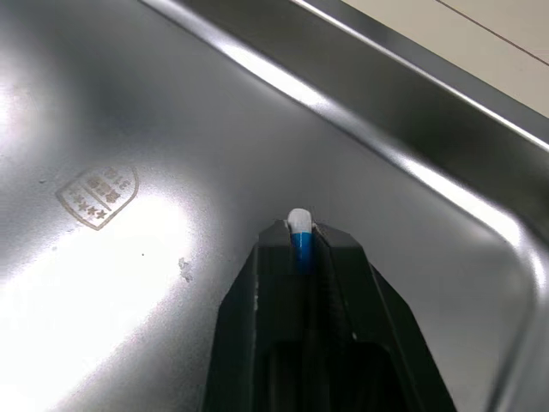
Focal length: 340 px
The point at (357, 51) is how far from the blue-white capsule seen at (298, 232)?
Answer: About 7.0 centimeters apart.
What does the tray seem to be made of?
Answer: It seems to be made of shiny metal, probably stainless steel.
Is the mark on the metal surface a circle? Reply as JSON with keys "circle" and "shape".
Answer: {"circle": false, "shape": "shield"}
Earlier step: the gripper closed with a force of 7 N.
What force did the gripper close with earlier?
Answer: The gripper closed with a force of 7 N.
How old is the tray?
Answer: I can't tell the tray's age from the photo.
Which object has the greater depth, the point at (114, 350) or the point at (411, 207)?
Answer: Farther: the point at (411, 207)
